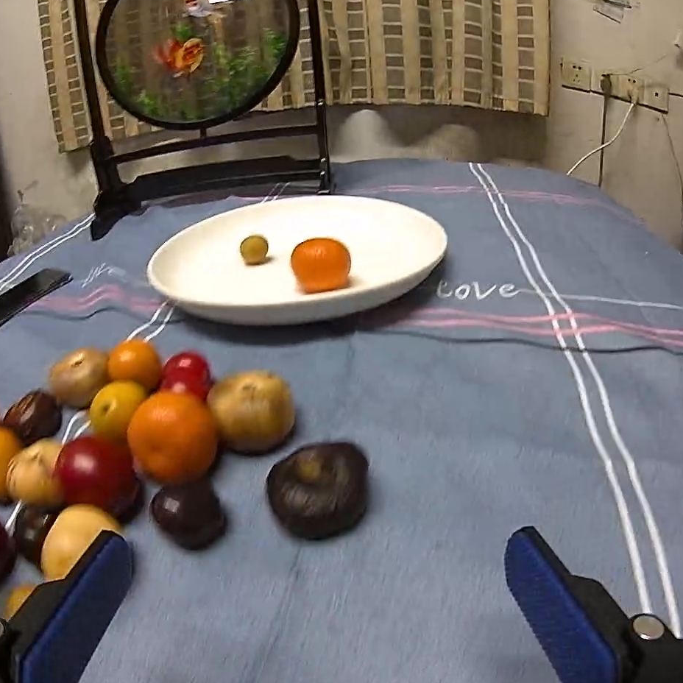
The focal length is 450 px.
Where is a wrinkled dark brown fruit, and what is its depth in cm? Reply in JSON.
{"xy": [316, 490], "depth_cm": 18.1}
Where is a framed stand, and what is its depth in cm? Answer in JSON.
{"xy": [173, 88], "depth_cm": 50.1}
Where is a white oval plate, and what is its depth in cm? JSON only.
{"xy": [394, 244], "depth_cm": 39.6}
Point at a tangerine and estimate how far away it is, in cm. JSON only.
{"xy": [173, 427], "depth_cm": 19.7}
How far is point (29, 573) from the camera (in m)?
0.175
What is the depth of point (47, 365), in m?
0.315
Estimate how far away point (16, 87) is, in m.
1.033
